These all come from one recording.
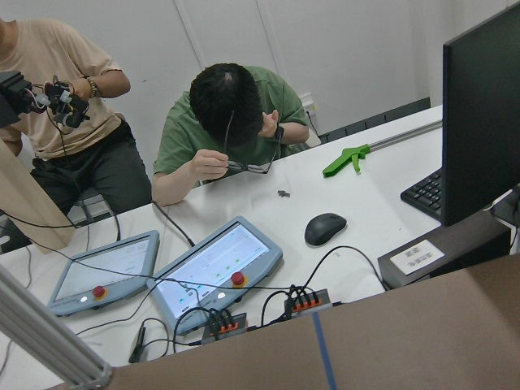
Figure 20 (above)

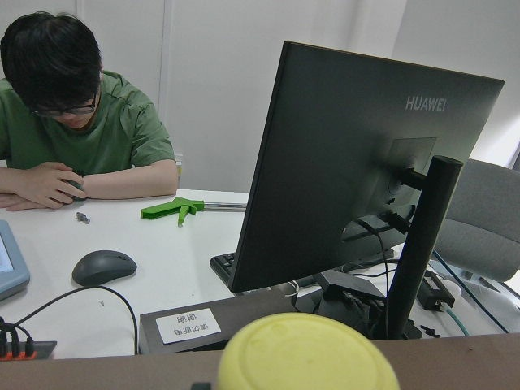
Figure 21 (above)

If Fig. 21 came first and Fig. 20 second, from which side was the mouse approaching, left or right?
left
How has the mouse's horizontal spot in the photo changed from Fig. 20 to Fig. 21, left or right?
left
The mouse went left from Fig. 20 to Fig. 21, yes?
yes
